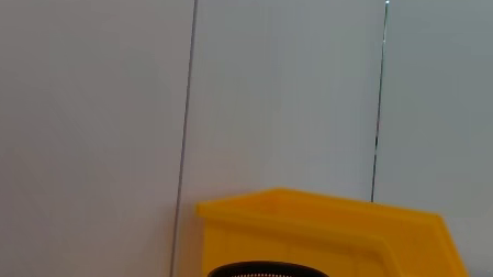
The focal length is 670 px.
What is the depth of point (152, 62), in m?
0.593
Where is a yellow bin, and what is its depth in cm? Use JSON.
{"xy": [394, 267], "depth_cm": 50.9}
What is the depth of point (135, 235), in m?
0.588
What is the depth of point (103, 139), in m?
0.552
